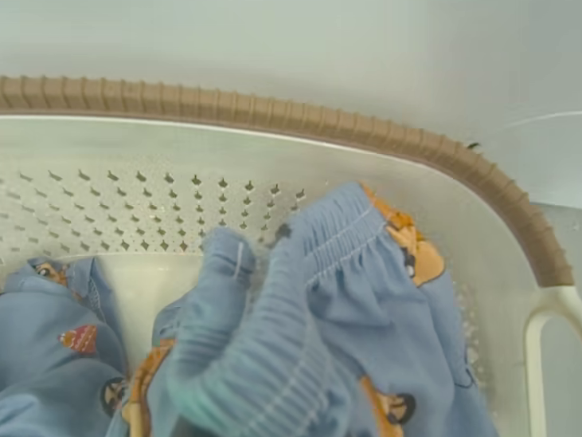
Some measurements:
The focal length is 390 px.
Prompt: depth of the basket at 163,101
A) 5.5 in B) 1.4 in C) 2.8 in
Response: A) 5.5 in

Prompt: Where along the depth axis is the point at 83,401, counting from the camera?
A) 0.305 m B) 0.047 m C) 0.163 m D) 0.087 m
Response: C) 0.163 m

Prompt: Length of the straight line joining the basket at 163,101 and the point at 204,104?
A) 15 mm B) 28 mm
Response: A) 15 mm

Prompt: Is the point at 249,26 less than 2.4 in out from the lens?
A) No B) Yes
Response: A) No

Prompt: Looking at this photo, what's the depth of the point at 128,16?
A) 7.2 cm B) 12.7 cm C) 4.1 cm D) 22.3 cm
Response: B) 12.7 cm

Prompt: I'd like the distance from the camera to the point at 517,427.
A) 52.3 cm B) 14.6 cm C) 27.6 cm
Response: B) 14.6 cm

